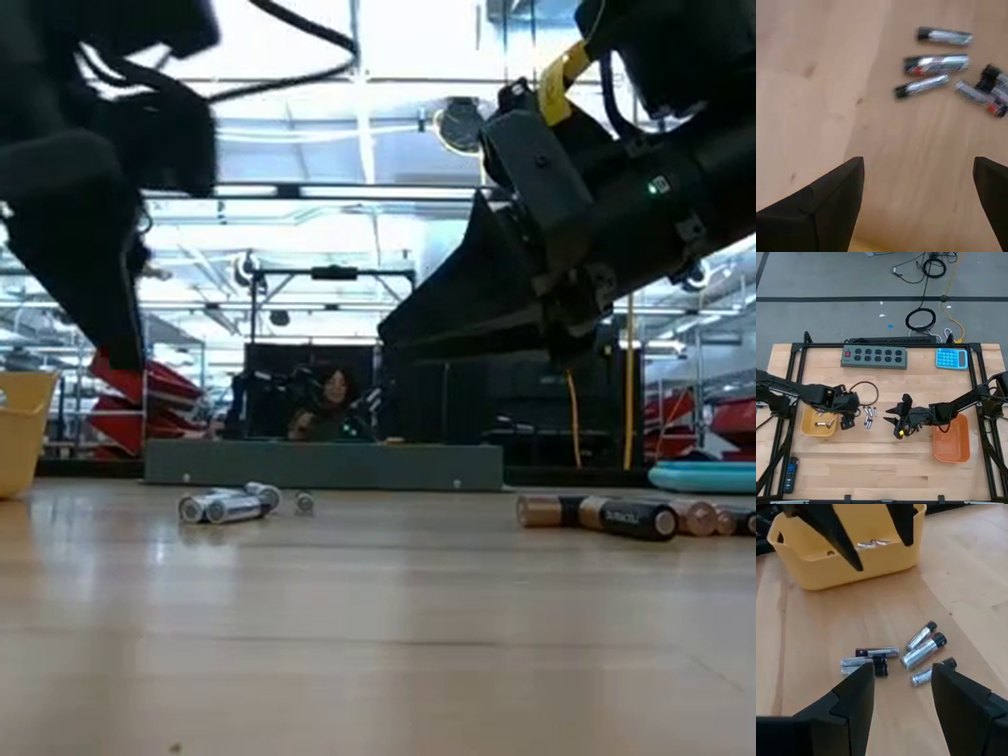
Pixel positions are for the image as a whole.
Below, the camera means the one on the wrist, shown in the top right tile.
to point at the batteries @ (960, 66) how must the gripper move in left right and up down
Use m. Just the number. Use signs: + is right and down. 0.034, -0.040
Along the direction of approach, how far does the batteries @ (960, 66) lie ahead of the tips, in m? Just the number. 0.083
